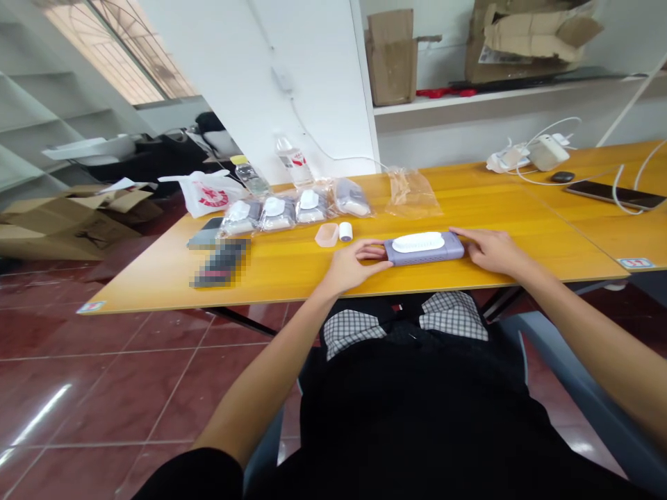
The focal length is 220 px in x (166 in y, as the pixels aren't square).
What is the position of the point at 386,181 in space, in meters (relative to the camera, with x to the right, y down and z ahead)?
(0.173, -0.294, 0.695)

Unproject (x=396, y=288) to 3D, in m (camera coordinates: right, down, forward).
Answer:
(0.121, 0.096, 0.409)

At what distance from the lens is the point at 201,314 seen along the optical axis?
4.994ft

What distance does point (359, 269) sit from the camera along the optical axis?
36.4 centimetres

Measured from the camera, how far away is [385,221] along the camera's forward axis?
526 mm

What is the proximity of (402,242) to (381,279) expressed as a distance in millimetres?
104

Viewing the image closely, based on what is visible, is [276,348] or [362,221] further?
[362,221]

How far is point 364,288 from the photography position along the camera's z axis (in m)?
0.422

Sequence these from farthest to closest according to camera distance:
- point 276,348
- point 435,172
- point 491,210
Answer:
point 435,172
point 491,210
point 276,348

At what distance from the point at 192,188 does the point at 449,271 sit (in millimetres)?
774

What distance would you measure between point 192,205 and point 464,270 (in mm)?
787

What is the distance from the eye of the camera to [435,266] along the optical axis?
15.36 inches

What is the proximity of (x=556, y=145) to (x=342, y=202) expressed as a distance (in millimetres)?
615

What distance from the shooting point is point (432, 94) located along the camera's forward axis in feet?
1.890

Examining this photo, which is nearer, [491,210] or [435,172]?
[491,210]

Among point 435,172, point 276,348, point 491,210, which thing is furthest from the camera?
point 435,172

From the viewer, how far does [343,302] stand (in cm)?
55.8

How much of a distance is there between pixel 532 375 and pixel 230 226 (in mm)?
806

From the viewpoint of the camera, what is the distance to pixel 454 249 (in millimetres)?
371

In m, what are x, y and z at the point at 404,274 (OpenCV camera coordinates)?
(0.136, 0.061, 0.406)

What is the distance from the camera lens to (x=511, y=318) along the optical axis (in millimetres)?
428

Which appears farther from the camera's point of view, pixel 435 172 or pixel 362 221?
pixel 435 172

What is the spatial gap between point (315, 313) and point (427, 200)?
1.395 ft
